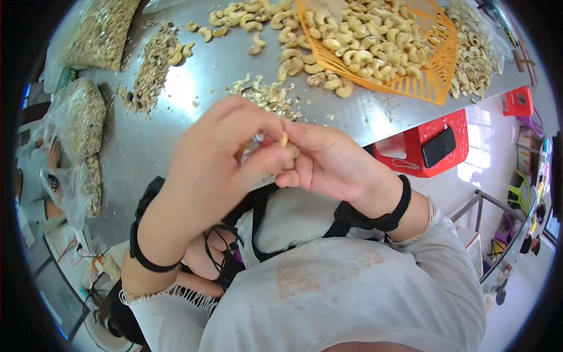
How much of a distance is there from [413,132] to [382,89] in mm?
399

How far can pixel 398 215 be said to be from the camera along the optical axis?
18.7cm

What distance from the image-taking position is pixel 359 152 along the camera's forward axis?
0.157 meters

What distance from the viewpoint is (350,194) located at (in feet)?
0.581

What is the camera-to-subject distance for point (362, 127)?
8.57 inches

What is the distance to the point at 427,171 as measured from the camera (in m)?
0.450

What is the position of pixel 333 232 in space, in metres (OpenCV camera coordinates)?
(0.065, 0.082, 0.256)

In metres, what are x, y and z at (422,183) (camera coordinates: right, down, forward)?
(0.951, 0.045, 1.043)

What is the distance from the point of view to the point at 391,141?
0.950 meters

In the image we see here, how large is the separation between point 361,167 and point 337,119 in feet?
0.286

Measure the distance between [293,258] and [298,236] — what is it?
0.169 feet

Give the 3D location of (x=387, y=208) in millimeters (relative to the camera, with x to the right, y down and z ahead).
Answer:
(111, 36, 182)

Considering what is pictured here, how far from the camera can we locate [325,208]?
270mm

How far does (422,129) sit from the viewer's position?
1.375 feet

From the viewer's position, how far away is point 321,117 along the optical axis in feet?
0.707

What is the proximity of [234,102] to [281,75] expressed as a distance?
0.366ft
